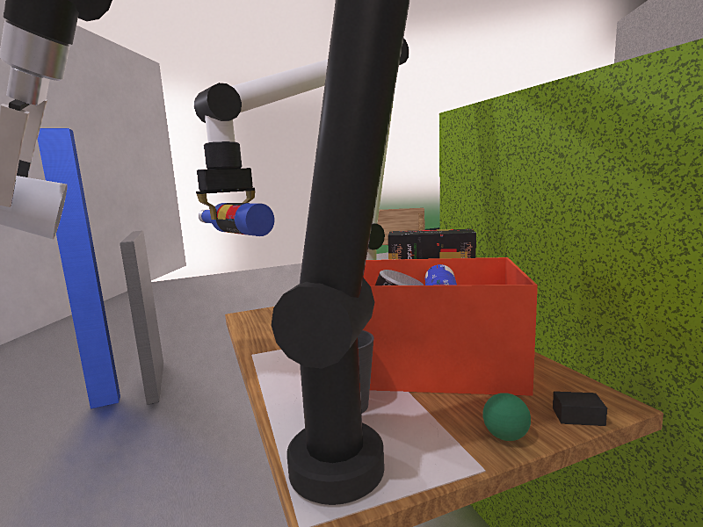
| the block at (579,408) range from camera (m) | 0.540 |
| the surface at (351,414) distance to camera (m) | 0.439 |
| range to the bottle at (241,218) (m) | 0.745 |
